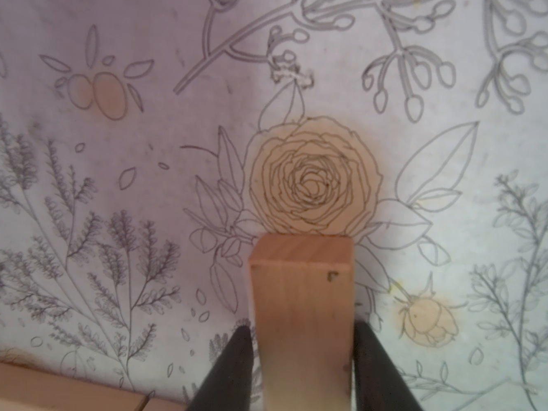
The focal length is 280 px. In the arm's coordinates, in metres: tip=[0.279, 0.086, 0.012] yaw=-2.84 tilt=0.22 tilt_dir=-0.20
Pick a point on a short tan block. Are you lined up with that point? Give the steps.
Short tan block: pixel (301, 306)
Where the gripper would land: (303, 343)
Gap right in the picture ≈ 0.001 m
Gap up in the picture ≈ 0.023 m
Picture right, in the arm's axes = (cos(yaw), sin(yaw)) = (cos(-2.84), sin(-2.84)) = (-0.955, -0.297)
Picture up, in the arm's axes = (-sin(yaw), cos(yaw)) = (0.297, -0.955)
Move = gap right * picture right + gap up * picture up = 0.001 * (-0.955, -0.297) + 0.023 * (0.297, -0.955) = (0.006, -0.022) m
Target = tip + move = (0.279, 0.086) + (0.006, -0.022) = (0.285, 0.064) m
Length of the move = sqrt(0.006^2 + (-0.022)^2) = 0.023 m
Lined up (within 0.02 m)? 0.023 >= 0.02, so no
